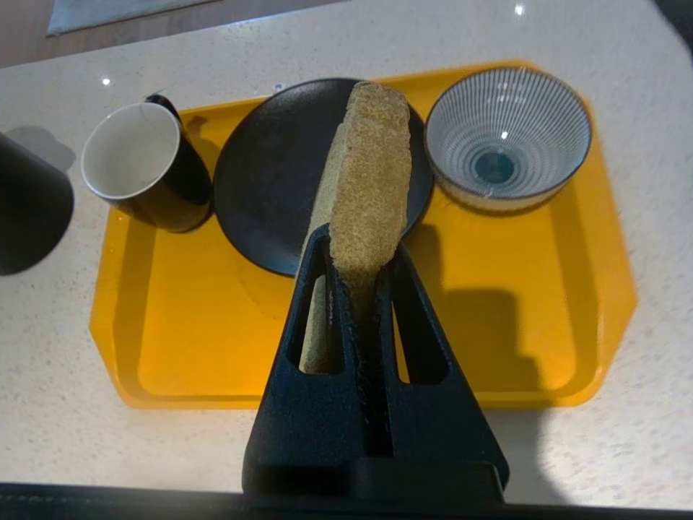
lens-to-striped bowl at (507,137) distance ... 40.3 centimetres.
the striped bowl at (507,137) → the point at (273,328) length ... 25.6 centimetres.
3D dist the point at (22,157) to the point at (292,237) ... 28.2 centimetres.
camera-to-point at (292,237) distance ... 41.0 centimetres.
